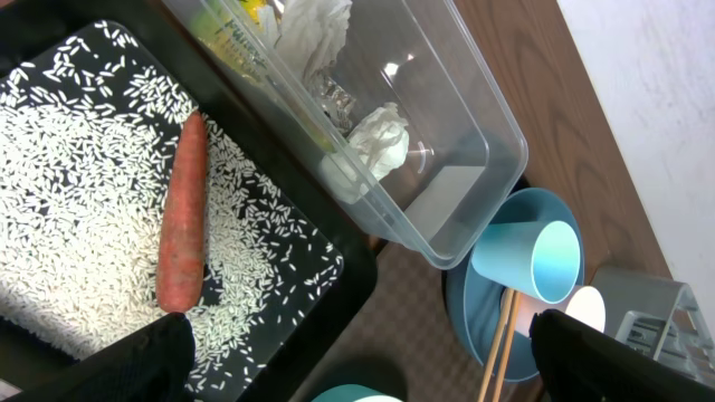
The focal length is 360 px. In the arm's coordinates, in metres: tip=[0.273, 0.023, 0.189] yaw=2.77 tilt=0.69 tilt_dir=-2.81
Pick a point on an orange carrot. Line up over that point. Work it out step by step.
Orange carrot: pixel (180, 269)
Spot straight below the gripper: (213, 240)
Offset right in the picture ~ -0.025 m
Offset up in the picture ~ -0.013 m
Picture right, in the arm's axes = (cos(yaw), sin(yaw)) = (cos(2.77), sin(2.77)) = (-0.932, 0.363)
Picture up, in the arm's axes = (-sin(yaw), cos(yaw)) = (-0.363, -0.932)
Move = offset right * picture right + offset up * picture up = -0.025 * (-0.932, 0.363) + (-0.013) * (-0.363, -0.932) = (0.028, 0.003) m
Target = tip + move = (0.273, 0.023) + (0.028, 0.003) = (0.301, 0.026) m
Distance to move = sqrt(0.028**2 + 0.003**2) = 0.028 m
Lined up already (within 0.02 m)? 0.028 >= 0.02, so no
